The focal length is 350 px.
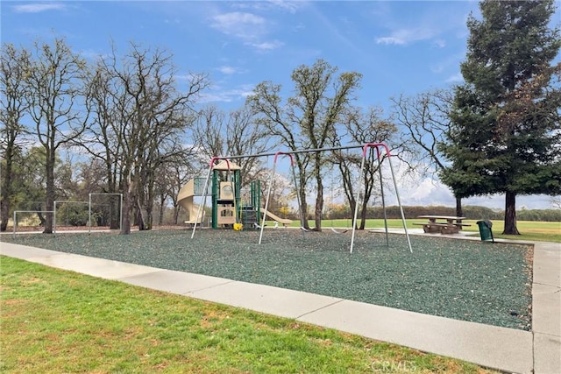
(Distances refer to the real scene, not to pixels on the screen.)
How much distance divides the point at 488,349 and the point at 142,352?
285 cm

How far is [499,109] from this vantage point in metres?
14.1

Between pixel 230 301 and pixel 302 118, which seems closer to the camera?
pixel 230 301

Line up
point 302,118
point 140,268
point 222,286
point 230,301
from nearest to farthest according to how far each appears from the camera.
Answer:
point 230,301, point 222,286, point 140,268, point 302,118

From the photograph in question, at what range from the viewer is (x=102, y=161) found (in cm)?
2178

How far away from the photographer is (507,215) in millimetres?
15258

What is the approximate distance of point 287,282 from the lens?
544 cm

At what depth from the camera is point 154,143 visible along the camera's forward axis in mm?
17406

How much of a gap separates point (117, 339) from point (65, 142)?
14799mm

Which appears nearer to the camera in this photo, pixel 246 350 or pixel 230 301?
pixel 246 350

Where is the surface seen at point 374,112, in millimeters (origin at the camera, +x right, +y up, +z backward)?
(4802, 3797, -18031)

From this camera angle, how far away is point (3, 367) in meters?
2.65

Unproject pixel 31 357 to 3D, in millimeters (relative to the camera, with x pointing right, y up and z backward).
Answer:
(-1971, -1356, -2807)

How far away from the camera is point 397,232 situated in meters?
16.1

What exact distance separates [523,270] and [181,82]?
48.7ft

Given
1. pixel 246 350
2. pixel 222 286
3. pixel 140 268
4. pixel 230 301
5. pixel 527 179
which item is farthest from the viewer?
pixel 527 179

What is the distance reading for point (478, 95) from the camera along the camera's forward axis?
15.2 m

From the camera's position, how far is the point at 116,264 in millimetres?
7023

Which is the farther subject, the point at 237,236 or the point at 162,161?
the point at 162,161

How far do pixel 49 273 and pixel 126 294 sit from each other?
2414 mm

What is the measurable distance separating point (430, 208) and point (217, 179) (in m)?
23.6

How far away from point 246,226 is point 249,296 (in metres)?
12.6

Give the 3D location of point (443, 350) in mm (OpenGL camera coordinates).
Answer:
(1333, -1336, -2885)
